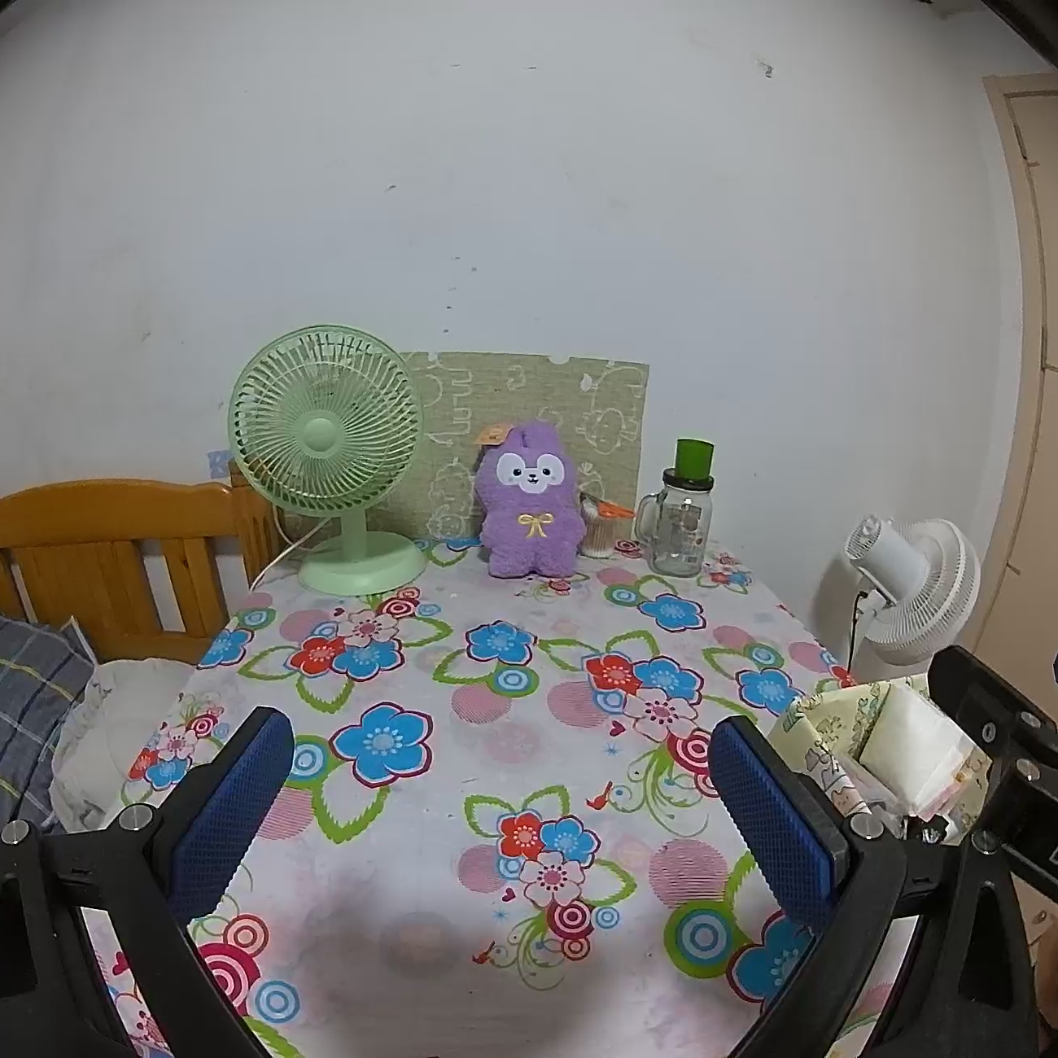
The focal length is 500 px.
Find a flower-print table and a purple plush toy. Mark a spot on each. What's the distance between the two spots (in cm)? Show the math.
Flower-print table: at (461, 733), depth ≈ 39.5 cm
Purple plush toy: at (531, 511), depth ≈ 63.9 cm
Difference across the image ≈ 22.1 cm
Depth difference = 63.9 - 39.5 = 24.4 cm
Straight-line distance = √(difference across the image² + depth difference²) = √(22.1² + 24.4²) = 32.9 cm
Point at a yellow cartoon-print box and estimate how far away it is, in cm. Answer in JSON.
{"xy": [867, 758], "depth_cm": 27.7}
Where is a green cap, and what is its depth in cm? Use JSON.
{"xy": [693, 460], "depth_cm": 61.3}
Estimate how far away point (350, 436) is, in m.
0.48
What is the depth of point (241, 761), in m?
0.09
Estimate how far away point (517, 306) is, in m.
0.64
